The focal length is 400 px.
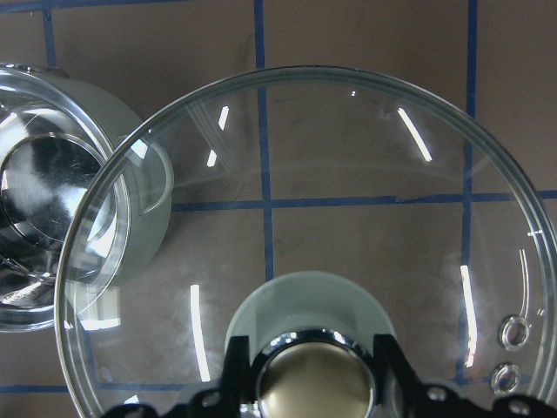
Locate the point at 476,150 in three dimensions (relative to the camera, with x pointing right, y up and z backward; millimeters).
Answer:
(94, 27, -197)

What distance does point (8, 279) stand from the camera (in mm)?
422

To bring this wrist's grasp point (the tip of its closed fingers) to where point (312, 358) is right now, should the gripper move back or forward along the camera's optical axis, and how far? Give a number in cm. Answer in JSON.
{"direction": "back", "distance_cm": 2.5}

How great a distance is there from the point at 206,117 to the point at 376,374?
143 millimetres

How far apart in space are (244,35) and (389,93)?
307 millimetres

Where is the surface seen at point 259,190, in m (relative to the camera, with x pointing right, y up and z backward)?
(-0.027, 0.018, -0.453)

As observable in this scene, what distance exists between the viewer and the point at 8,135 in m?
0.431

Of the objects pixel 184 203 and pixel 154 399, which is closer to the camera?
pixel 154 399

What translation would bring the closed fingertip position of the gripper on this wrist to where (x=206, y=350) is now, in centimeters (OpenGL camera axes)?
(-7.9, -6.7, -19.5)

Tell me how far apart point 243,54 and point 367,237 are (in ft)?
0.822

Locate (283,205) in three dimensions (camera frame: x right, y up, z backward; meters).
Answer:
(-0.001, 0.000, -0.489)

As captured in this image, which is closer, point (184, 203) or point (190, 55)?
point (184, 203)

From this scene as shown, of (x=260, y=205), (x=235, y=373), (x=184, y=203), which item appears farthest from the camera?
(x=260, y=205)

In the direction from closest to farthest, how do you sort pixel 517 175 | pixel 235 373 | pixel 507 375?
pixel 235 373 < pixel 517 175 < pixel 507 375

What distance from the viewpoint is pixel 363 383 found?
13.3 cm

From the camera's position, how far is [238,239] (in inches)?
16.91

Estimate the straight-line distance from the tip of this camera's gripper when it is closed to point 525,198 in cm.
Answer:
12.5

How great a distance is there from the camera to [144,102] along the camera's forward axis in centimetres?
46.6

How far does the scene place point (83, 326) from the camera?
0.206 metres

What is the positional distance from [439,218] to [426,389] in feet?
1.121

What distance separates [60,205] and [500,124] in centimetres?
50.7

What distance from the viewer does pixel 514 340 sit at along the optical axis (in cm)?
22.3

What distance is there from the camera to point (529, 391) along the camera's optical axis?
20.3 cm

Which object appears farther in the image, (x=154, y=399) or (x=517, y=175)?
(x=154, y=399)

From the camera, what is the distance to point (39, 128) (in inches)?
16.99

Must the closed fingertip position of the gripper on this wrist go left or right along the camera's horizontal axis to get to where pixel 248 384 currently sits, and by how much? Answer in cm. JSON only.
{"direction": "left", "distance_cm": 2.3}

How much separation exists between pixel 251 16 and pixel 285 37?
4.5 cm
